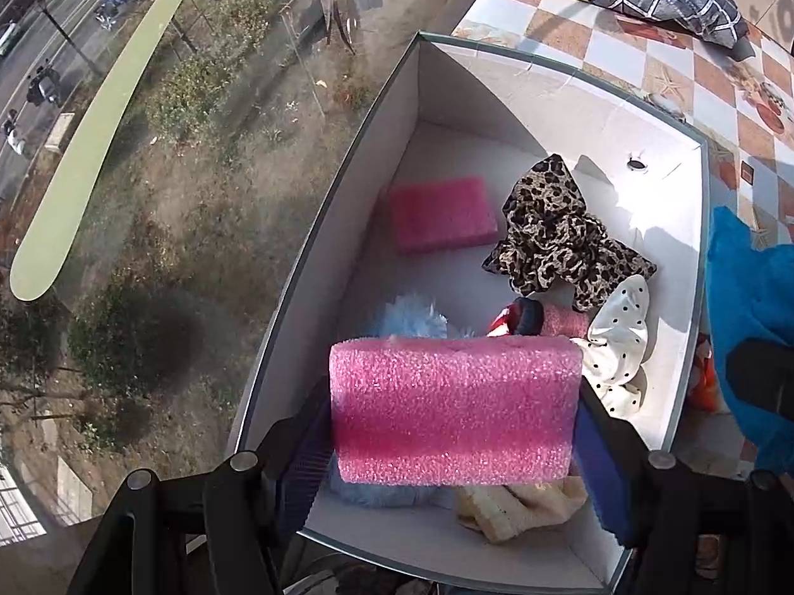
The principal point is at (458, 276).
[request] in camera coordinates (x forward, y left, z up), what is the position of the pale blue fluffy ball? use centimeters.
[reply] (22.3, 2.3, -1.9)
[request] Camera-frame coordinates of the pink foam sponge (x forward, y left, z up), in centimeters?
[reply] (9.9, -0.1, -3.3)
